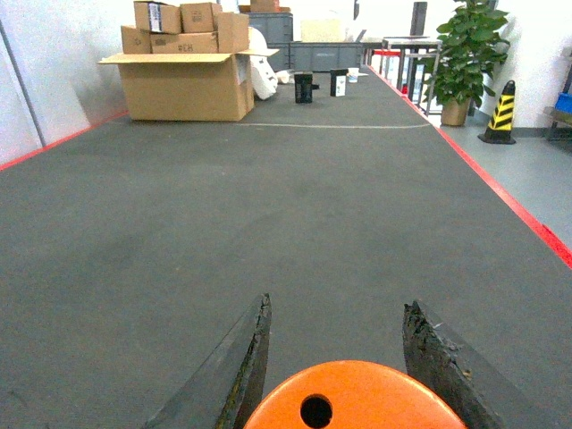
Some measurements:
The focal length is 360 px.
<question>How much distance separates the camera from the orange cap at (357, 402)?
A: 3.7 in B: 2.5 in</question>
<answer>B</answer>
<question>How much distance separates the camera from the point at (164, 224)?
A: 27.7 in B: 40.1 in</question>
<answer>A</answer>
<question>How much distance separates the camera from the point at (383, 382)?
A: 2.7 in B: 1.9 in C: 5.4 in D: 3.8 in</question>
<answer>A</answer>
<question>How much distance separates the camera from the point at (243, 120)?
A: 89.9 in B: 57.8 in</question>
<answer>B</answer>
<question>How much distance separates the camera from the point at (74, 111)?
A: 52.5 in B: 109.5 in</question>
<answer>A</answer>
